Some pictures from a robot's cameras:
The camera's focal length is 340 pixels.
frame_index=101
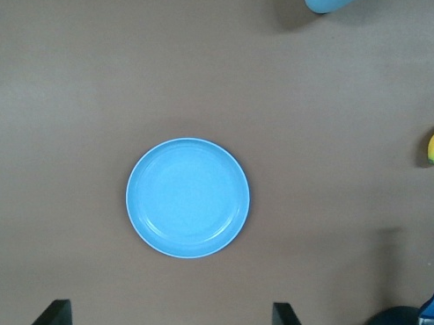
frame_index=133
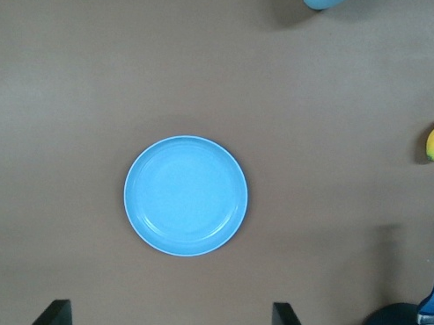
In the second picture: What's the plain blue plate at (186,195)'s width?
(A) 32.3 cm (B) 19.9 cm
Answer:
(B) 19.9 cm
